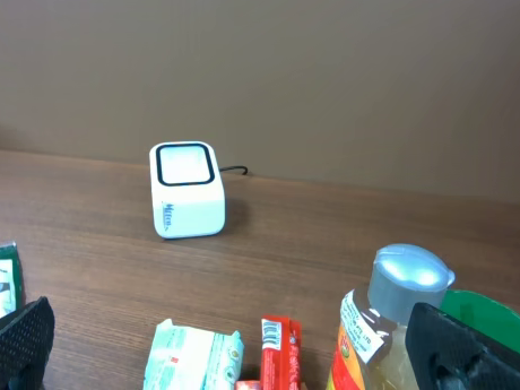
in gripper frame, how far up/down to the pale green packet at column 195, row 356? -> It's 15.4 cm down in the gripper's frame.
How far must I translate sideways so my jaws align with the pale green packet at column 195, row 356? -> Approximately 2.7 cm to the left.
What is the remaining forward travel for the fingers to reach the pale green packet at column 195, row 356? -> The pale green packet at column 195, row 356: 12.0 cm.
